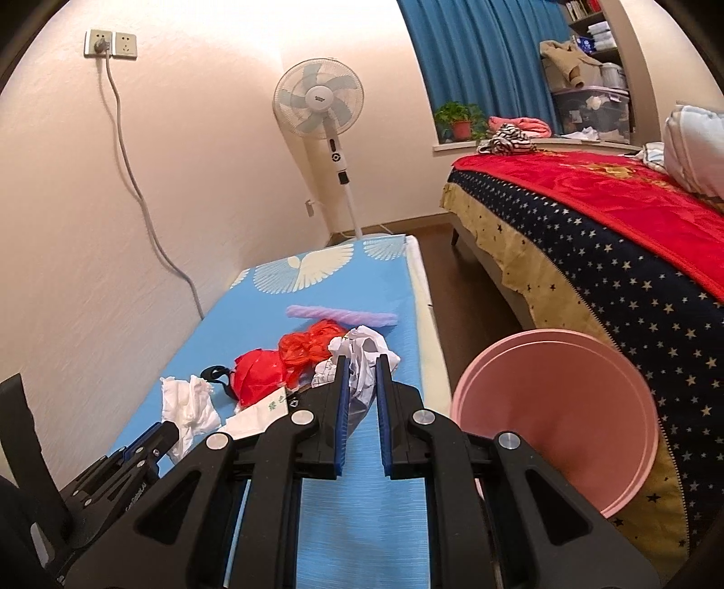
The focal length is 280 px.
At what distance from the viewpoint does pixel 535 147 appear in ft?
2.794

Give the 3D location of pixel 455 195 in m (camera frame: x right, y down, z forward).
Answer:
(0.397, -0.434, 1.077)

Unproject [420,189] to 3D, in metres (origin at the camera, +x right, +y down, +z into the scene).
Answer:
(0.361, -0.668, 1.607)

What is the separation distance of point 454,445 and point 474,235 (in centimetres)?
94.4

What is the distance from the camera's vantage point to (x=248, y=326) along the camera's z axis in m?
0.489

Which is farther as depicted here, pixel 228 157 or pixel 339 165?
pixel 339 165

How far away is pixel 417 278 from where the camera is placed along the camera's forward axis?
0.475 meters

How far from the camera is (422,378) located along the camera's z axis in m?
0.283

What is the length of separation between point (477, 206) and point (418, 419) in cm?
86.0

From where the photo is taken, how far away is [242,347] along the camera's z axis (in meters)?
0.434

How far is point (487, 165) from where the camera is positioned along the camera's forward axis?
2.449 ft

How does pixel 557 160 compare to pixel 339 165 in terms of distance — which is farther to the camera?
pixel 339 165

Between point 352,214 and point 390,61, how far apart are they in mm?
1002

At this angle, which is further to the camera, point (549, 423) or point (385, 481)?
point (549, 423)

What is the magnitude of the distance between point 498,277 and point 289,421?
770 millimetres

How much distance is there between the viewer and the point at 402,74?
1.234 metres

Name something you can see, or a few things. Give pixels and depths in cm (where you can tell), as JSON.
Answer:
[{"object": "crumpled printed paper", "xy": [362, 349]}, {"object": "red plastic bag", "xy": [256, 376], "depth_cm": 30.8}, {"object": "bed", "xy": [611, 254]}, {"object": "pink bin", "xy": [557, 422], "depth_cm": 32.7}, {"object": "purple foam strip", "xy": [340, 315], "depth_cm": 34.9}, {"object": "standing fan", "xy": [321, 104], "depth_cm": 107.8}]

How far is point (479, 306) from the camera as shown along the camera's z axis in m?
0.968
